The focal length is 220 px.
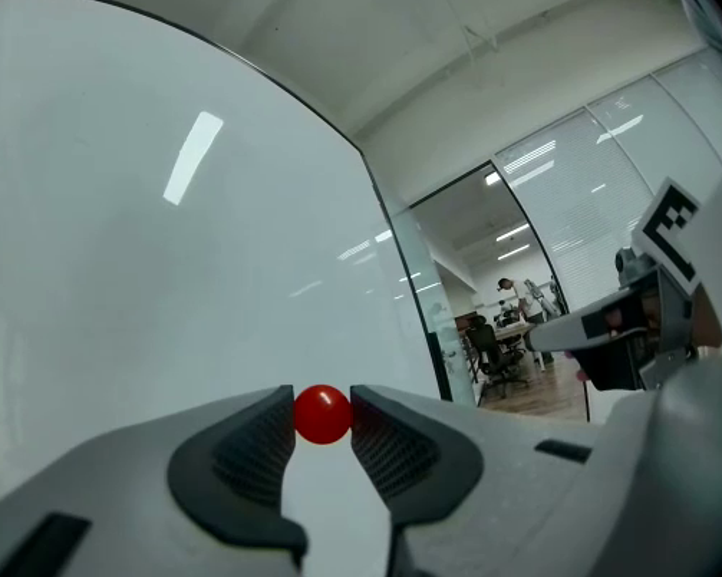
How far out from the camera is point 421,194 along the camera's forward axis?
214.8 centimetres

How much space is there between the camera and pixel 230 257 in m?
0.151

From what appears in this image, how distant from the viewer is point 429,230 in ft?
9.286

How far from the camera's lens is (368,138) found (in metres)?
2.491

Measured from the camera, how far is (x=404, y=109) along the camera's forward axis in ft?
7.322

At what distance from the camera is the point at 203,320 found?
0.119m

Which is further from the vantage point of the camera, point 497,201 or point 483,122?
point 497,201

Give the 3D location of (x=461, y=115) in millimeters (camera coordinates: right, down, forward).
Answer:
(1142, -1817, 1900)

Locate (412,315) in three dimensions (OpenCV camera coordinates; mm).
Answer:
(105, 54, 443)

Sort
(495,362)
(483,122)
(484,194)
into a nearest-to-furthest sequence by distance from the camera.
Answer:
(483,122) < (484,194) < (495,362)

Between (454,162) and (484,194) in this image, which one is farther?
(484,194)

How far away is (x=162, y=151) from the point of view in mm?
118

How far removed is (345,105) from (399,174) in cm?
100.7

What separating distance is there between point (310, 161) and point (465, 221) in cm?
313.3

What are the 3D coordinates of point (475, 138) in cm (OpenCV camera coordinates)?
(119.8, -147.1, 184.0)

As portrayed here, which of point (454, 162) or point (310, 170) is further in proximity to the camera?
point (454, 162)

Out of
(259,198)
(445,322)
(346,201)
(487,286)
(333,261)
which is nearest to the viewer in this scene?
(259,198)

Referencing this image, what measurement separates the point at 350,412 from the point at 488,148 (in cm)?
252.8

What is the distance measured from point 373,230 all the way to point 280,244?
0.265 metres

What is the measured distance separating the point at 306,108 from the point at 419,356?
0.608 meters

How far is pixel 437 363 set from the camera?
17.91 inches

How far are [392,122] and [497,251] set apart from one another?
2993 mm

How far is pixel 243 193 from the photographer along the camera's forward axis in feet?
0.604
